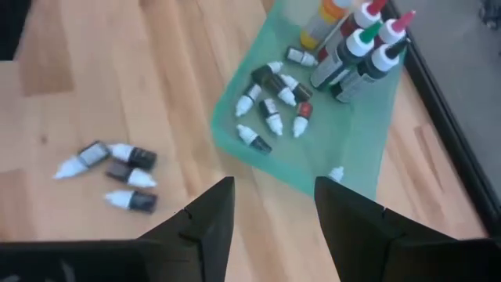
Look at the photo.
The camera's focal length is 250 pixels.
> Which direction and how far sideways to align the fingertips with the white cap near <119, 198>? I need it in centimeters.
left: 13.7 cm
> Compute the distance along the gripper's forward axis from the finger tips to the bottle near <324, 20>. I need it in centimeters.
26.8 cm
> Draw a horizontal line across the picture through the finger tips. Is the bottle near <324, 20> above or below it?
above
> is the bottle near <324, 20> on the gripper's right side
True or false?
true
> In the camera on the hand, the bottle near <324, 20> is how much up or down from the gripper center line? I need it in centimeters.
up: 8.9 cm
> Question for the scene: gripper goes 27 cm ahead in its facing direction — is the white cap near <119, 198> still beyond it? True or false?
false
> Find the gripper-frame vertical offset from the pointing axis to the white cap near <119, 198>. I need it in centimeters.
down: 8.0 cm
